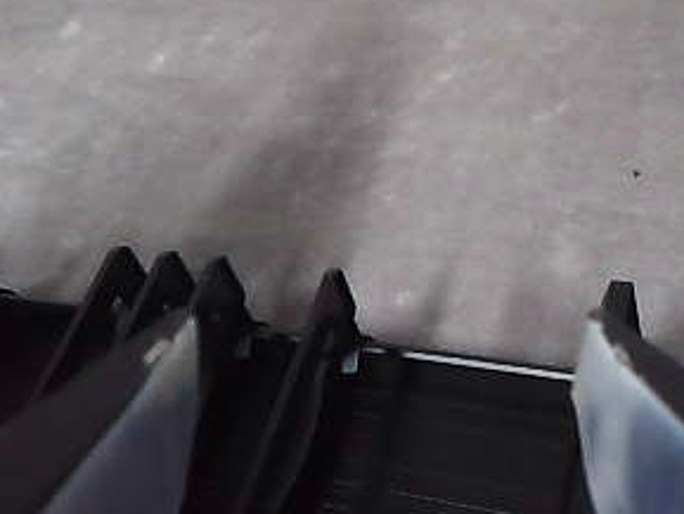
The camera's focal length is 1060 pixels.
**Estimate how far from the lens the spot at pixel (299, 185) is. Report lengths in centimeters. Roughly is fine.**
55 centimeters.

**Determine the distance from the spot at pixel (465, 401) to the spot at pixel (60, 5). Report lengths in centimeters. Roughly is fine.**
41 centimeters.

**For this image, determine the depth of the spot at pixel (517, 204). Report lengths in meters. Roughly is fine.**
0.50 meters.

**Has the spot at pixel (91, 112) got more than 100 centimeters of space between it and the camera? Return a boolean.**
False

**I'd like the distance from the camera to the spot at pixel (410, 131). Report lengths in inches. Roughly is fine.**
22 inches.

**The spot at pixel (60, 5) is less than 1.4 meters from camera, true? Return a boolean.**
True

